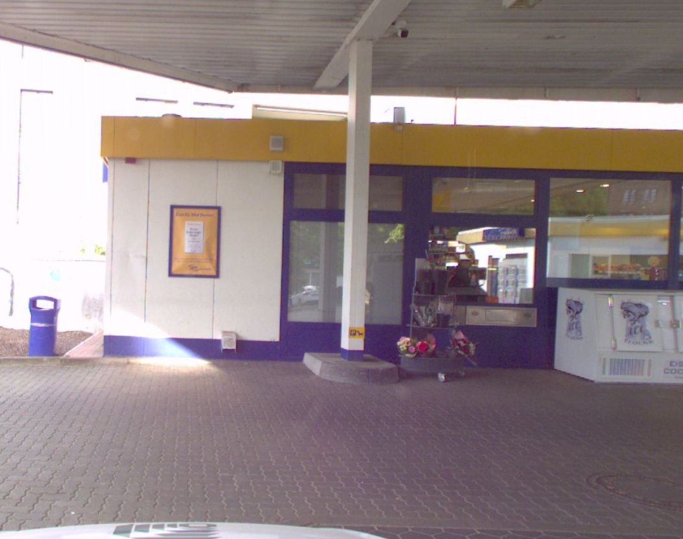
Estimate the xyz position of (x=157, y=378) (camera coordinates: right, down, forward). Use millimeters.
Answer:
(-2346, 1382, 7789)

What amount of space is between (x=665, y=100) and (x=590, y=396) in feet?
20.9

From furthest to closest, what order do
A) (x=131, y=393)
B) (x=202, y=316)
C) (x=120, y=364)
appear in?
1. (x=202, y=316)
2. (x=120, y=364)
3. (x=131, y=393)

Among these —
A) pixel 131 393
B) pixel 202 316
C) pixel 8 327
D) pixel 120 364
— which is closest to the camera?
pixel 131 393

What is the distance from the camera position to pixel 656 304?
32.2ft

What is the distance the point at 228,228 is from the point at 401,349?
9.55ft

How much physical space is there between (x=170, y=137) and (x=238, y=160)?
105 cm

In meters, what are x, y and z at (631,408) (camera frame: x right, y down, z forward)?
(2.98, 1.51, 8.09)

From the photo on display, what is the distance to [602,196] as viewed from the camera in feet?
44.2

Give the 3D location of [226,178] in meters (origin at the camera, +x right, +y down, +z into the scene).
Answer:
(-1.72, -1.34, 9.26)

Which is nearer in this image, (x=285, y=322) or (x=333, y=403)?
(x=333, y=403)

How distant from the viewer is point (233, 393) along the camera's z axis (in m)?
7.16

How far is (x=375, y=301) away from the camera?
9864mm

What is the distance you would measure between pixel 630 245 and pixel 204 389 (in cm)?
1182

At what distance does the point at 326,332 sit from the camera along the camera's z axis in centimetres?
965

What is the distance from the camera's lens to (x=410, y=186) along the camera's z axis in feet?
32.7

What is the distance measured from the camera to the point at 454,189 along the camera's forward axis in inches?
479

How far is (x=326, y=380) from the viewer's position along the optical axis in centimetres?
814

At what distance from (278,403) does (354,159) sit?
3.52m

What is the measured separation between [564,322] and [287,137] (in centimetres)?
469

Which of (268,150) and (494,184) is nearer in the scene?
(268,150)

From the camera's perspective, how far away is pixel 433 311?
9.13 metres

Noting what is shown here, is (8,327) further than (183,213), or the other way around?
(8,327)
